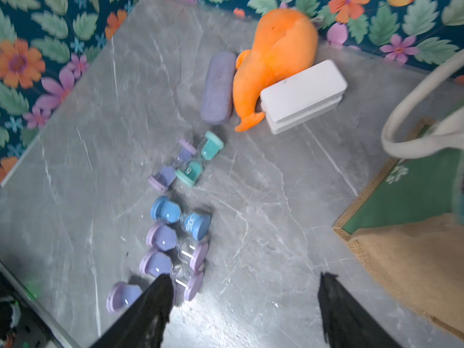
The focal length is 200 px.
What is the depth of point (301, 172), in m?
0.37
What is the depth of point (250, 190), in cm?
38.2
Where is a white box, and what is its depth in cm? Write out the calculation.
Location: (301, 91)
Opposite edges: (265, 114), (344, 77)
Apparent size = sqrt((344 - 265)^2 + (114 - 77)^2) = 87 px
True size: about 14.7 cm
Depth = focal length * true size / apparent size = 200 * 14.7 / 87 = 33.8 cm
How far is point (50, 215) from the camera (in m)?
0.45
